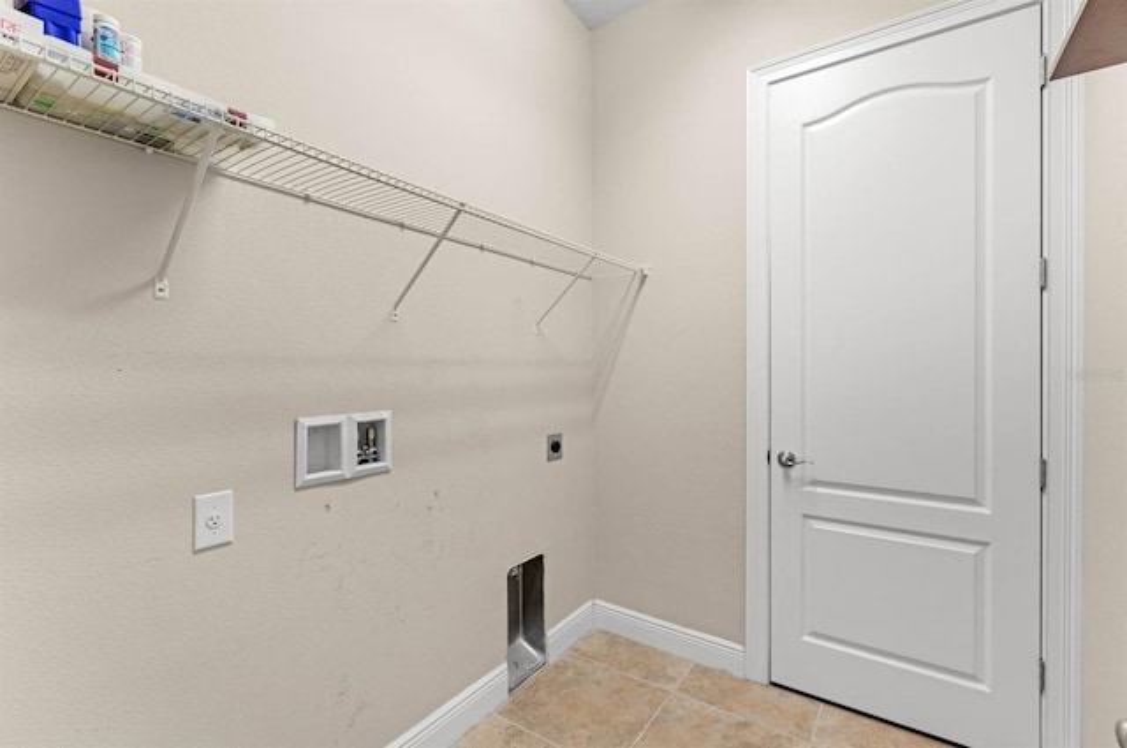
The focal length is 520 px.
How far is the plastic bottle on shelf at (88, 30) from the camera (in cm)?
81.7
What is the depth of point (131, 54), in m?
0.86
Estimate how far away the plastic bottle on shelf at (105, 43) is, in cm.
79.4
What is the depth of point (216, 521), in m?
1.14
